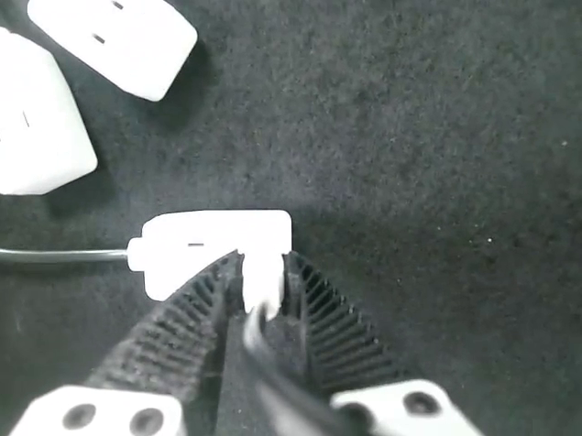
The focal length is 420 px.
How much distance separates the camera from the white plug at pixel (264,284)? [centimetres] Use a full sentence.

The z-distance from the camera to the white plug at pixel (264,284) is 11.8 centimeters.

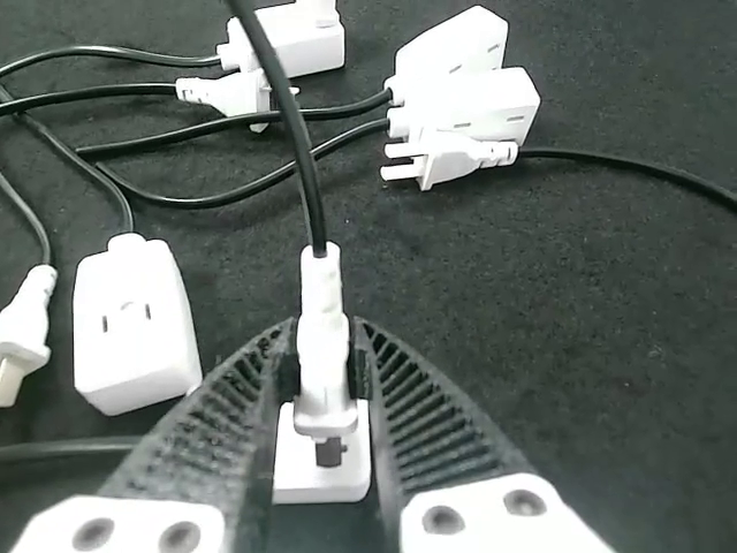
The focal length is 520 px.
How much distance separates the camera from the spot at (483,107)? [centimetres] Use a full sentence.

The z-distance from the camera to the spot at (483,107) is 19.6 centimeters.

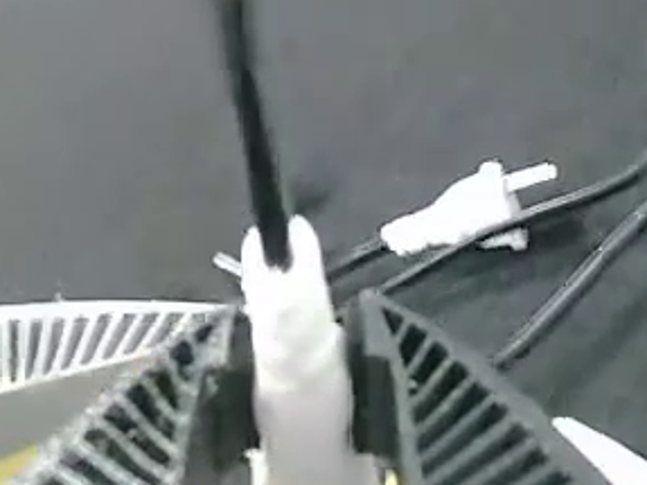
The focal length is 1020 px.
How much distance separates the camera from the white two-prong plug at pixel (300,452)? [centimetres] Use a full sentence.

The z-distance from the camera to the white two-prong plug at pixel (300,452) is 11.9 centimeters.

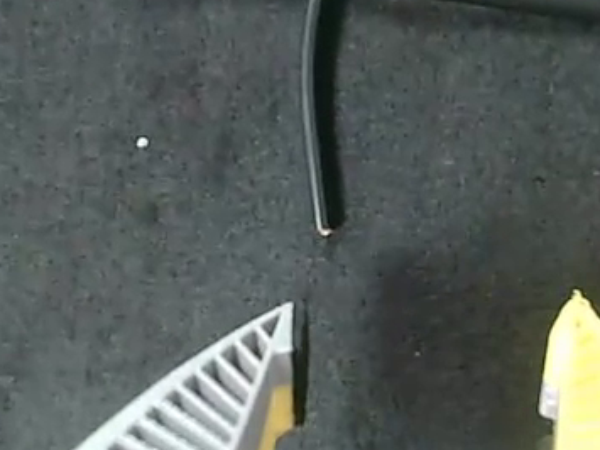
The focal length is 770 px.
How much distance separates the camera from the spot at (2,19)? [centimetres] Use a full sentence.

The z-distance from the camera to the spot at (2,19) is 16.2 centimeters.

